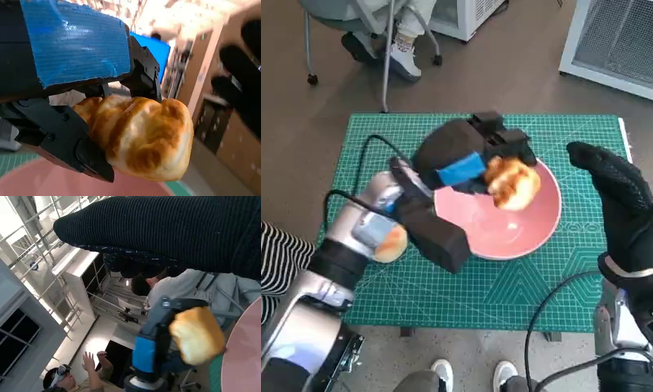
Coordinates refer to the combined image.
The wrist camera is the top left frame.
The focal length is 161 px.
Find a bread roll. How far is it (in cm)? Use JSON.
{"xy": [142, 136], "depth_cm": 9.0}
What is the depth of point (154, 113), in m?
0.097
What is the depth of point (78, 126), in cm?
8.3
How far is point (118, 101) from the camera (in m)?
0.117
